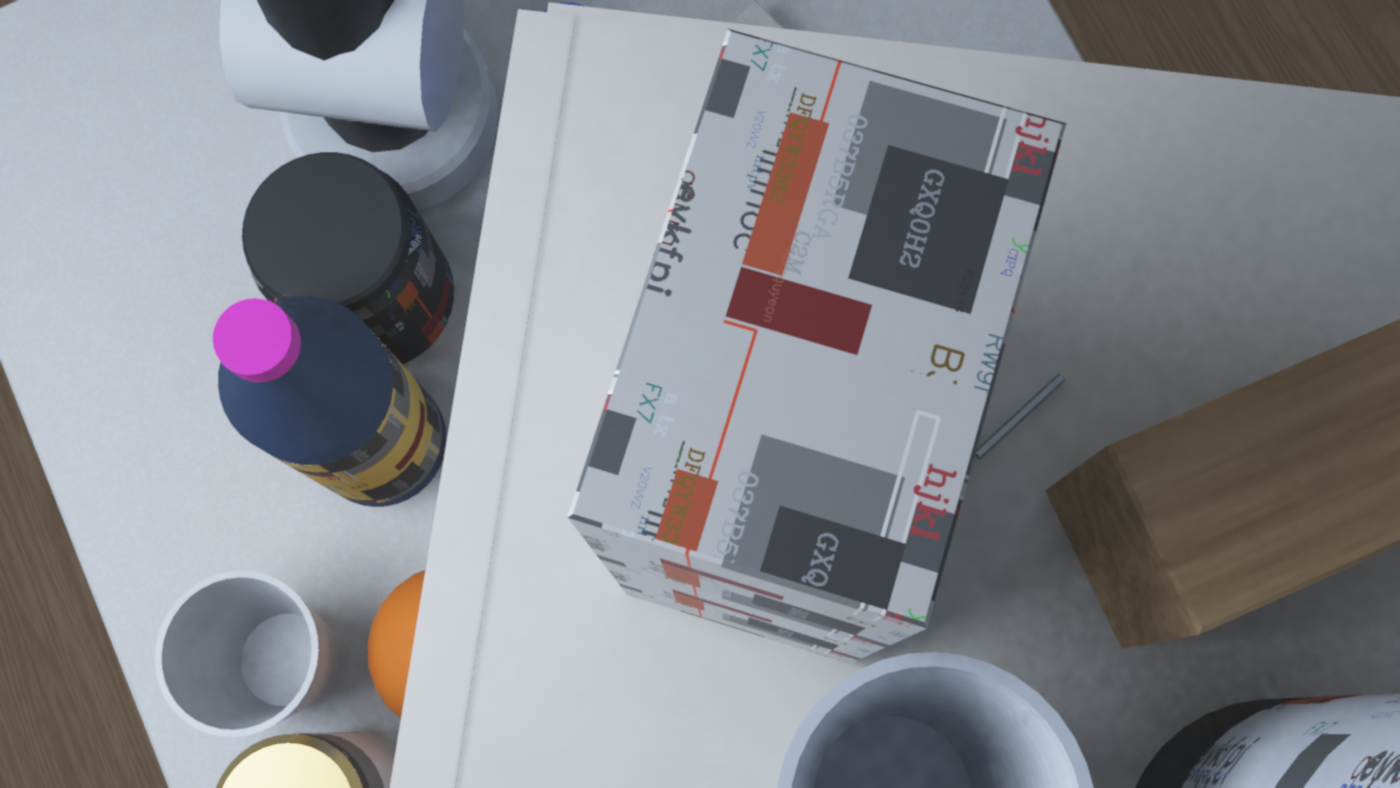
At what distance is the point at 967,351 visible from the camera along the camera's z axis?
0.263 meters

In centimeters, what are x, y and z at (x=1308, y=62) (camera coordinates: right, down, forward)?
(68.7, -37.4, 171.9)

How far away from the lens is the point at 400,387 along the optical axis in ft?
2.227

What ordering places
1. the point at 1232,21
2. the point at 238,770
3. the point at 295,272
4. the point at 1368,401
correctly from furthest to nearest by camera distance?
1. the point at 1232,21
2. the point at 295,272
3. the point at 238,770
4. the point at 1368,401

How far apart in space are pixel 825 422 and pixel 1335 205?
248mm

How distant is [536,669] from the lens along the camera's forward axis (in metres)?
0.415

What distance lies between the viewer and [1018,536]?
0.420 metres

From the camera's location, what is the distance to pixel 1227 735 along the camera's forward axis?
1.202 feet

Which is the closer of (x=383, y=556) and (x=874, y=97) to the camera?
(x=874, y=97)

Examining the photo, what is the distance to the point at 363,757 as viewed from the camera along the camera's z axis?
0.672m

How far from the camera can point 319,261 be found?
0.692 meters

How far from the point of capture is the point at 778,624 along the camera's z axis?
0.351 m

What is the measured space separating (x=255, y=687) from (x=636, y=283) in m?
0.424

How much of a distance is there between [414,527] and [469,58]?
0.246 m

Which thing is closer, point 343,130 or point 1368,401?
point 1368,401

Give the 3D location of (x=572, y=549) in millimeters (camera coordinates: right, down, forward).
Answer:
(-35, 43, 422)

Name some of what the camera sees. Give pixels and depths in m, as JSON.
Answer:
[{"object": "box", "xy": [815, 350], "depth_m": 0.264}]

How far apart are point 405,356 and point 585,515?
54.4 cm
